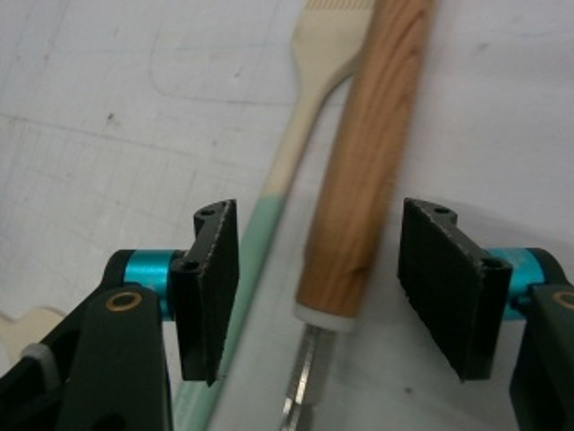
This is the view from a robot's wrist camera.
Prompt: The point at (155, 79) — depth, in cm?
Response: 19.4 cm

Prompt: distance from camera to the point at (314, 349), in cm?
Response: 12.0 cm

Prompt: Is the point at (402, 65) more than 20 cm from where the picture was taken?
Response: Nope

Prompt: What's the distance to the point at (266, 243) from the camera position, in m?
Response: 0.135 m

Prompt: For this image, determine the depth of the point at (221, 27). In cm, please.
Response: 17.5 cm

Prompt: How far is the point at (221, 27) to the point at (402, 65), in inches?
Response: 3.8 in

